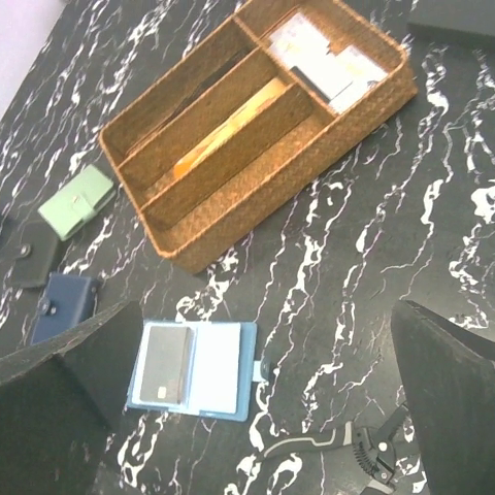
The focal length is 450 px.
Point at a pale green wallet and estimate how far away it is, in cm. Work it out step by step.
Pixel: (72, 206)
Edge pixels: (50, 225), (107, 177)
Apparent span = √((107 − 50)² + (225 − 177)²) = 75 px
Physical span ≈ 10.6 cm
Distance = focal length × physical span ÷ apparent span = 450 × 10.6 ÷ 75 = 63.6 cm
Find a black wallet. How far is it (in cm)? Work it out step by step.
Pixel: (38, 246)
Edge pixels: (30, 287), (44, 222)
Apparent span = √((44 − 30)² + (287 − 222)²) = 66 px
Physical span ≈ 10.1 cm
Distance = focal length × physical span ÷ apparent span = 450 × 10.1 ÷ 66 = 68.9 cm
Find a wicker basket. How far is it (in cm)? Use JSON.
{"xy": [202, 208], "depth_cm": 58.5}
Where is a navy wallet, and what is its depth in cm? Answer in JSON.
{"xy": [66, 306], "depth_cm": 59.5}
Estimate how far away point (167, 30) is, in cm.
74.8
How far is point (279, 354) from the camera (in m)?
0.480
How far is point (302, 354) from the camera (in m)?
0.471
